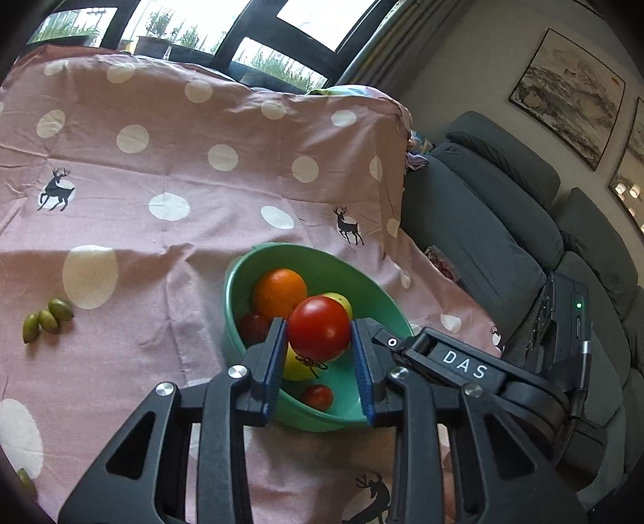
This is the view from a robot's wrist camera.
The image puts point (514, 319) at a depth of 54.5 cm.
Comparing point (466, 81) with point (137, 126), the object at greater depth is point (466, 81).
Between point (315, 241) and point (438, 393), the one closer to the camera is point (438, 393).
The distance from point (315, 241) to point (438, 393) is 40.3 cm.
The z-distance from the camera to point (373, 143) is 57.7 cm.
